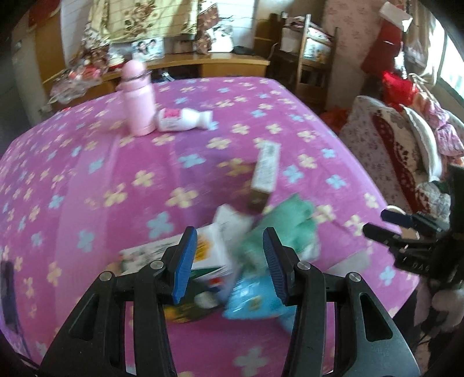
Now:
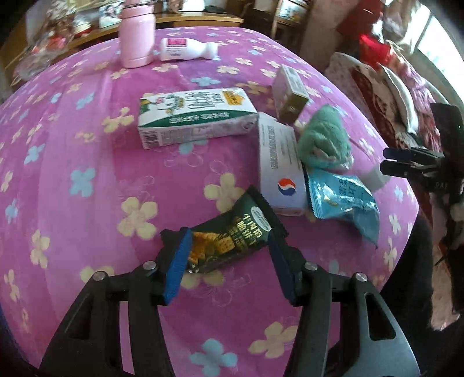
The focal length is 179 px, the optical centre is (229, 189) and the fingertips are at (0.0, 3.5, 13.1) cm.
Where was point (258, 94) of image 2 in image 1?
[236, 176]
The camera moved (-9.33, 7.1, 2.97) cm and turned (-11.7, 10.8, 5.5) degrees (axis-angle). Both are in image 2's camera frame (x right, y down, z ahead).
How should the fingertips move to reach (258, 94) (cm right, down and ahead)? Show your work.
Match in image 1: (236, 176)
Lens distortion: significant, but it mostly cancels in the depth
Corrected for the turn = (236, 176) rotated by (11.7, -10.8, -5.5) degrees = (198, 139)
Shift in x = 198 - 258 = -60 px
Pixels from centre = 198 - 229 = -31 px
Depth = (focal length · move right - pixels from centre · move ahead) / shift = (179 · (-9.33) - (-31) · 2.97) / (-60) = (-1670.07 - (-92.07)) / (-60) = -1578 / (-60) = 26.3 cm
Right of the camera ≈ 4.7 cm
Down from the camera ≈ -15.7 cm
From the fingertips = (right, down, depth) - fingertips = (4.7, -15.7, 26.3) - (0.0, 3.5, 13.1) = (4.7, -19.2, 13.2) cm
Between the fingers? no
